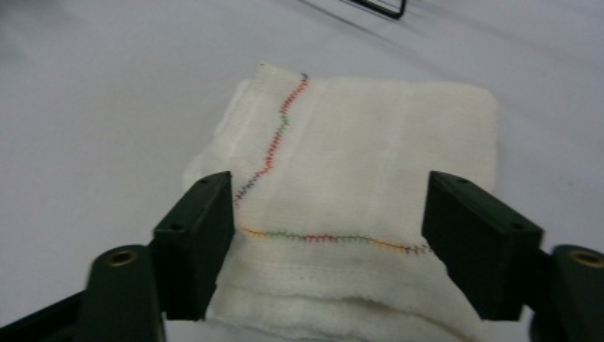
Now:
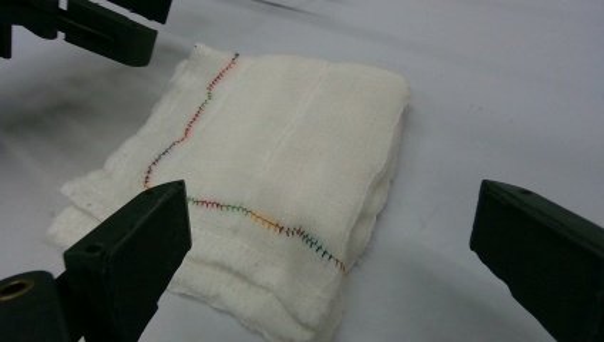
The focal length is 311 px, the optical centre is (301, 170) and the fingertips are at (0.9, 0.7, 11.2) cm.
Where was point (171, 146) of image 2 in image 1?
[255, 177]
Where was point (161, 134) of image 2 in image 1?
[239, 161]
